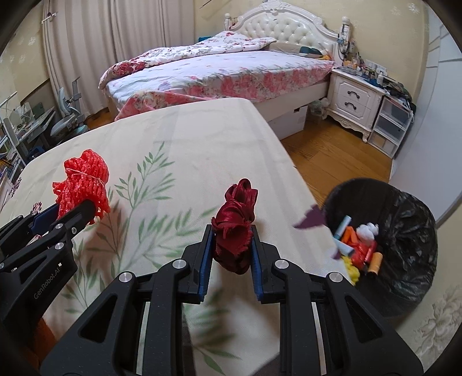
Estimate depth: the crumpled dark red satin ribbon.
The crumpled dark red satin ribbon has a depth from the camera of 10.6 centimetres.

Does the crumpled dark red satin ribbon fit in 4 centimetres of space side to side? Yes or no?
yes

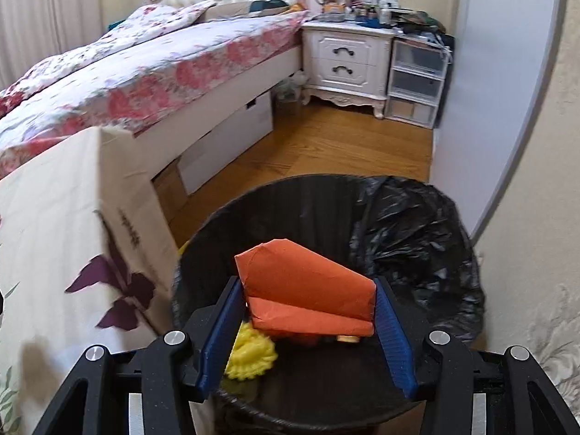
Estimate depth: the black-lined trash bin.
The black-lined trash bin has a depth from the camera of 27.5 centimetres.

